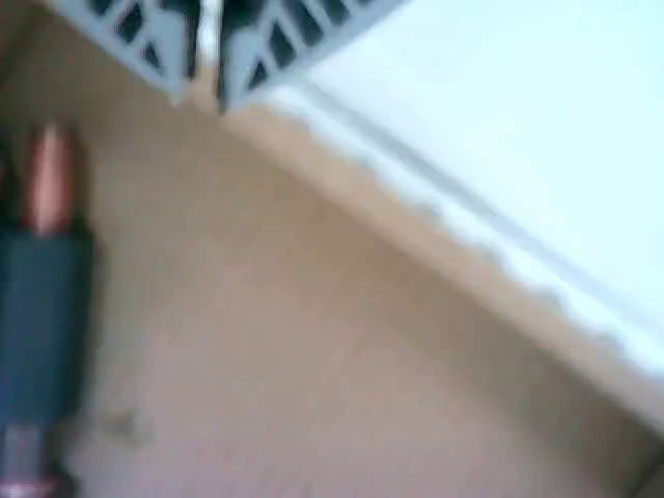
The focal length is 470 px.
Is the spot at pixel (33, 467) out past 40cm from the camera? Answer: Nope.
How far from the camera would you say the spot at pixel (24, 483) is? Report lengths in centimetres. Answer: 19.6cm.
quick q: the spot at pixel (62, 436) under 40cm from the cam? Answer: Yep.
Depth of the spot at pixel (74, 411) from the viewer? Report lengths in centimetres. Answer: 20.2cm.
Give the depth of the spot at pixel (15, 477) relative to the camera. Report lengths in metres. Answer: 0.196m.
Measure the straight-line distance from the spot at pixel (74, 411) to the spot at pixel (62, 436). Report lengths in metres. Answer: 0.011m.
